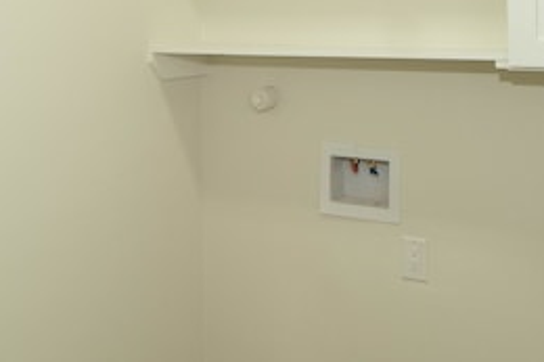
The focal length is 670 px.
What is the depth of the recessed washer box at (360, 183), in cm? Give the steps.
Edge pixels: (360, 148), (360, 219)
Physical size ≈ 22.4 cm
Apparent size = 219 - 148 = 71 px
Depth = focal length · physical size / apparent size = 670 · 22.4 / 71 = 211.4 cm
